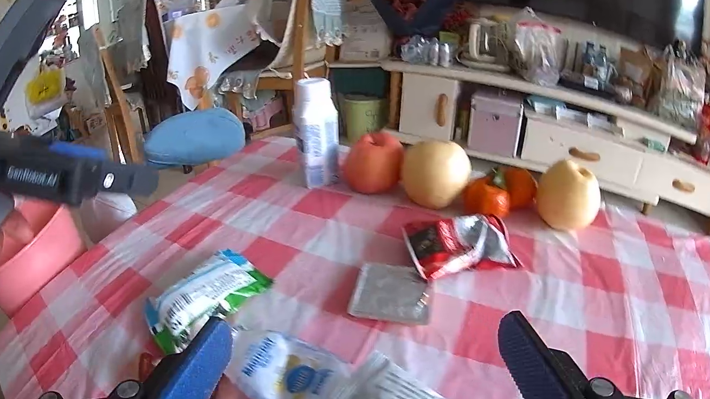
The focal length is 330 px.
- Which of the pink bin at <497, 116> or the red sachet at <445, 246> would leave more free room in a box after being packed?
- the red sachet
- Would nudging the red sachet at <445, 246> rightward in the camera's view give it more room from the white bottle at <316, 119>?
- yes
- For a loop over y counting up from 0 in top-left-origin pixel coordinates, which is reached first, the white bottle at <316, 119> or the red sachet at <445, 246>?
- the white bottle
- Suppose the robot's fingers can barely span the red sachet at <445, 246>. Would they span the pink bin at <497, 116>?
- no
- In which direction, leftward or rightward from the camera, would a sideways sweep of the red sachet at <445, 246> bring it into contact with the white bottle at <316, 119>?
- leftward
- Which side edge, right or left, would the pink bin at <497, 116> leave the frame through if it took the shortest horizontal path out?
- right
